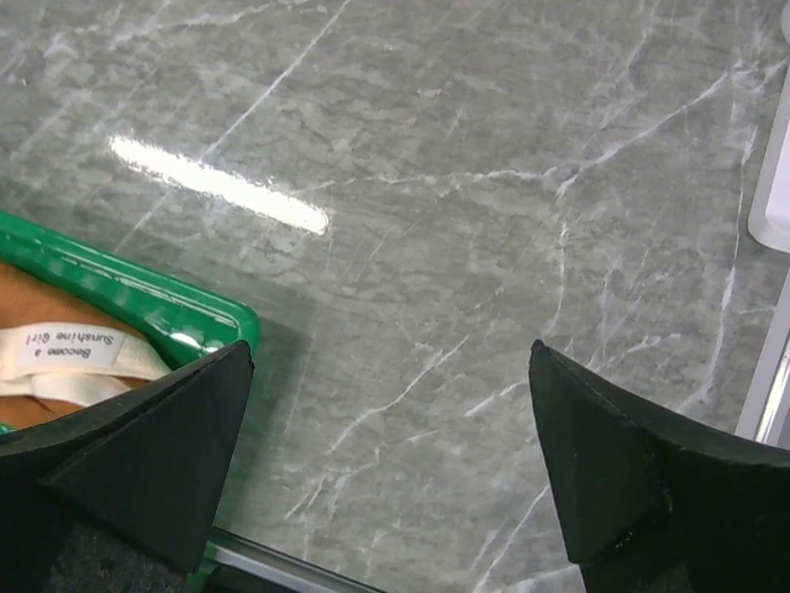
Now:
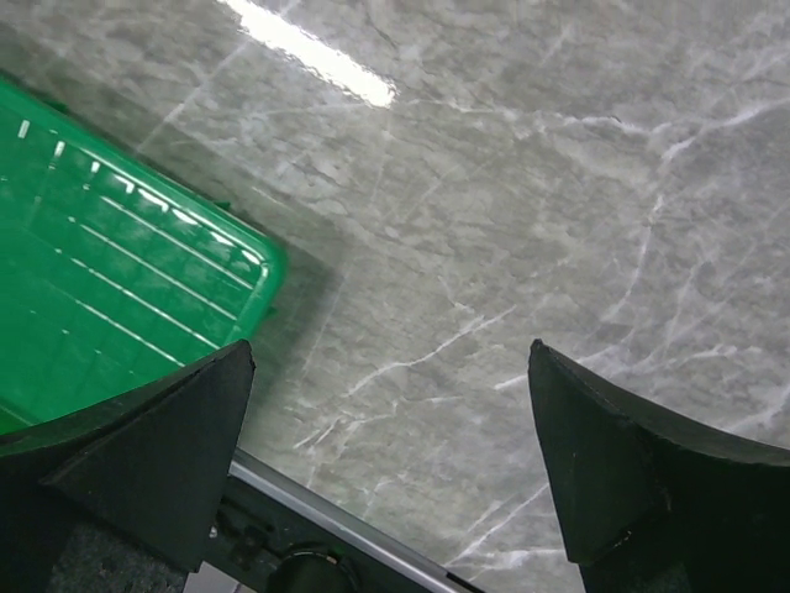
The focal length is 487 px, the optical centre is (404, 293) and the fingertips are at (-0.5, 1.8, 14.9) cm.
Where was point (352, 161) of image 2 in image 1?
[305, 236]
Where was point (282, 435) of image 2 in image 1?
[271, 507]
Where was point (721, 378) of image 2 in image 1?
[656, 366]
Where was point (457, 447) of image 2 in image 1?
[443, 482]
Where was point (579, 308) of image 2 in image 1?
[522, 327]
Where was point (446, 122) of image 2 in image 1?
[379, 192]
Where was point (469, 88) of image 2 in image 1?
[393, 164]
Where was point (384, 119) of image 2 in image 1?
[327, 198]
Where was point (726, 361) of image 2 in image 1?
[655, 350]
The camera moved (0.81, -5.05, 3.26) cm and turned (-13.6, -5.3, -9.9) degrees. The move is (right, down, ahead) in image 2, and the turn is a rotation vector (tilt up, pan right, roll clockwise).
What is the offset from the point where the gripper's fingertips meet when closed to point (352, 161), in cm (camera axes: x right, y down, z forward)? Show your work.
Match in image 1: (305, 236)
Lens distortion: small
Without the rotation = (305, 236) rotated by (13.6, 5.3, 9.9) degrees = (369, 102)
Shift in y = 102 - 161 = -59 px
Pixels from centre = 102 - 293 = -191 px
Depth = (focal length * move down - pixels from centre * move ahead) / shift = (487 * (-5.05) - (-191) * 3.26) / (-59) = (-2459.35 - (-622.66)) / (-59) = -1836.69 / (-59) = 31.1 cm
Right of the camera = (x - centre x) * depth / focal length = (352 - 404) * 31.1 / 487 = -3.3 cm
Down from the camera = (y - centre y) * depth / focal length = (161 - 293) * 31.1 / 487 = -8.4 cm
From the fingertips = (right, down, depth) - fingertips = (-3.3, -8.4, 31.1) - (-0.5, 1.8, 14.9) = (-2.8, -10.2, 16.2) cm
Between the fingers? no
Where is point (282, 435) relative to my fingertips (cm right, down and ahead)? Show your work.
Match in image 1: (271, 507)
Lens distortion: small
Without the rotation = (271, 507) rotated by (13.6, 5.3, 9.9) degrees = (303, 358)
Shift in y = 358 - 435 = -77 px
Pixels from centre = 358 - 293 = 65 px
Depth = (focal length * move down - pixels from centre * move ahead) / shift = (487 * (-5.05) - 65 * 3.26) / (-77) = (-2459.35 - 211.9) / (-77) = -2671.25 / (-77) = 34.7 cm
Right of the camera = (x - centre x) * depth / focal length = (282 - 404) * 34.7 / 487 = -8.7 cm
Down from the camera = (y - centre y) * depth / focal length = (435 - 293) * 34.7 / 487 = 10.1 cm
From the fingertips = (right, down, depth) - fingertips = (-8.7, 10.1, 34.7) - (-0.5, 1.8, 14.9) = (-8.2, 8.3, 19.8) cm
Between the fingers? no
